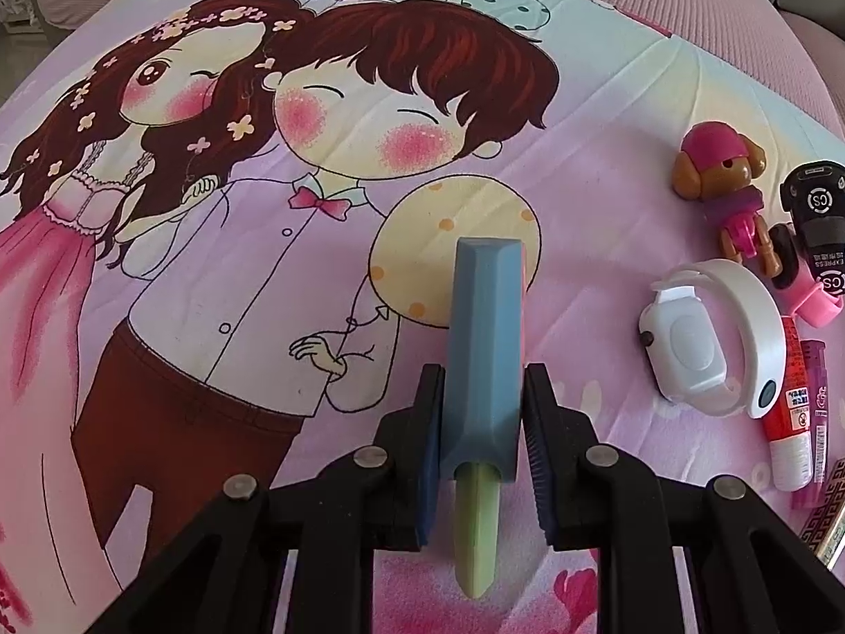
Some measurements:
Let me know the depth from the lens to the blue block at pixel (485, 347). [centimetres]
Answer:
The camera is 10.1 centimetres from the blue block at pixel (485, 347).
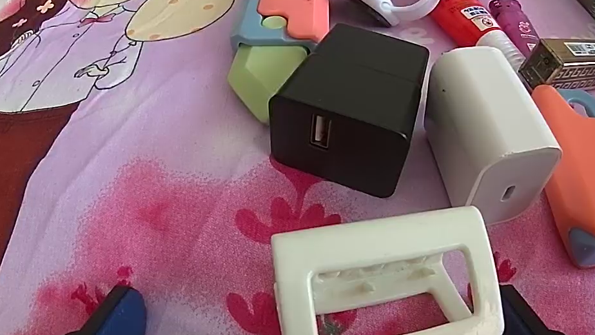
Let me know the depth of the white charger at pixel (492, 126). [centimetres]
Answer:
The camera is 9.5 centimetres from the white charger at pixel (492, 126).
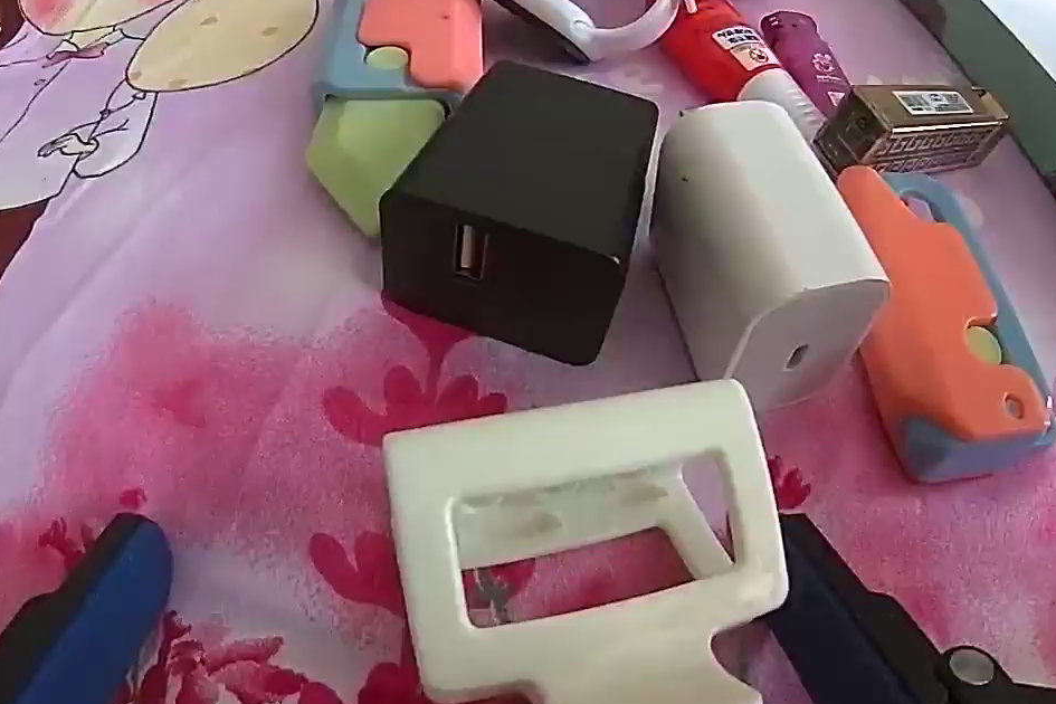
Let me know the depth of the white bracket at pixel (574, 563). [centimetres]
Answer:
The camera is 10.1 centimetres from the white bracket at pixel (574, 563).
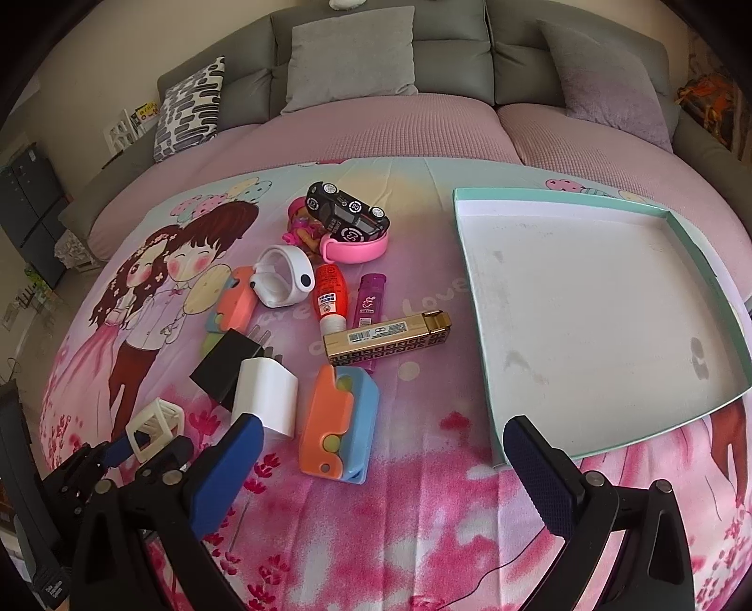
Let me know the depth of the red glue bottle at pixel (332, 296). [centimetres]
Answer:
The camera is 21.0 centimetres from the red glue bottle at pixel (332, 296).
